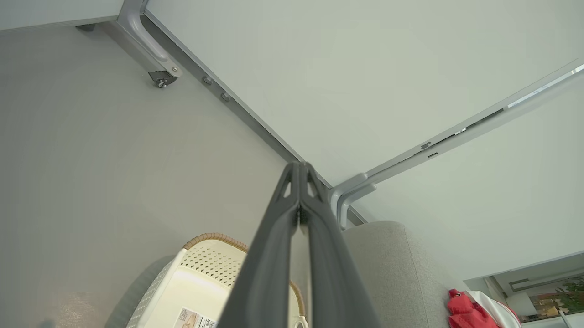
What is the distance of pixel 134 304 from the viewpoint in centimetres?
40.1

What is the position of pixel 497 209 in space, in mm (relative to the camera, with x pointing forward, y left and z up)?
(918, -874, -225)

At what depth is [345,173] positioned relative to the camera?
94.1 cm

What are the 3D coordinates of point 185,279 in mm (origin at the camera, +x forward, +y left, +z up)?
(461, 221, -256)

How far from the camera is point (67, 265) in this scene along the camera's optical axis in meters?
0.360

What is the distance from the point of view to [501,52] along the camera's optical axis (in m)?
0.597

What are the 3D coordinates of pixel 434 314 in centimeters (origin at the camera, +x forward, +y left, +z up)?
(48.5, -32.0, -35.3)

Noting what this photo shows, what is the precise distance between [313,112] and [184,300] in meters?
0.645

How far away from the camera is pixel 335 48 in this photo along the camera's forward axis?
66.7 centimetres

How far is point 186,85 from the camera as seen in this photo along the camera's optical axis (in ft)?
2.519

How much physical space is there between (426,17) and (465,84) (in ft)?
0.778

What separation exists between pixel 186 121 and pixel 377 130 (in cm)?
64.0

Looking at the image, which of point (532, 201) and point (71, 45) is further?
point (532, 201)

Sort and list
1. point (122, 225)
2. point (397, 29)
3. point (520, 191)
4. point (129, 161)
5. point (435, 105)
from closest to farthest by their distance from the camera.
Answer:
1. point (122, 225)
2. point (129, 161)
3. point (397, 29)
4. point (435, 105)
5. point (520, 191)

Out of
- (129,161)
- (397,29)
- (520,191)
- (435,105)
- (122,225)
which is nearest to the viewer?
(122,225)

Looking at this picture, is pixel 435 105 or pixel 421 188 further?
pixel 421 188

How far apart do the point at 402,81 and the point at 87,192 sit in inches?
33.37

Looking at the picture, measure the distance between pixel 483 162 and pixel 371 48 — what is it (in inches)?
23.55

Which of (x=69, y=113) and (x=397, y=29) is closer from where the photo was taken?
(x=69, y=113)

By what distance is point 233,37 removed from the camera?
69.4 cm

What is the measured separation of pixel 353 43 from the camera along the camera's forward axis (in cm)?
65.0

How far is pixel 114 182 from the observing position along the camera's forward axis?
0.475 meters

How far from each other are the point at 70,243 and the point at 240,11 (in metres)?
0.683
